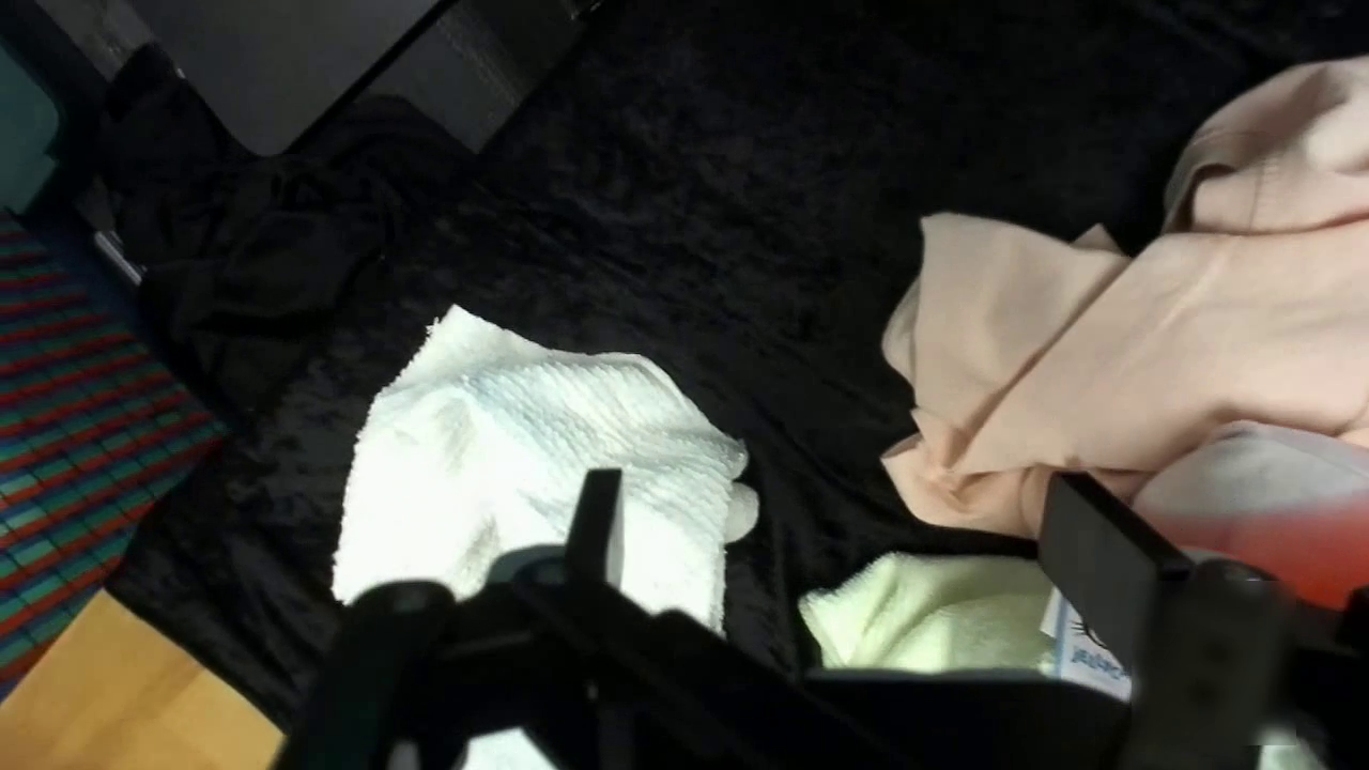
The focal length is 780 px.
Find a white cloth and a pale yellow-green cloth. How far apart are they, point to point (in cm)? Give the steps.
White cloth: pixel (449, 450), depth ~ 31.3 cm
Pale yellow-green cloth: pixel (931, 614), depth ~ 31.5 cm
Difference in the image plane ~ 20.3 cm
Depth difference = 31.5 - 31.3 = 0.2 cm
Total distance = sqrt(difference in the image plane**2 + depth difference**2) = sqrt(20.3**2 + 0.2**2) = 20.3 cm
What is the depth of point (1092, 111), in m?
0.279
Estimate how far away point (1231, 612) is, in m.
0.103
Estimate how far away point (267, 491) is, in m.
0.377
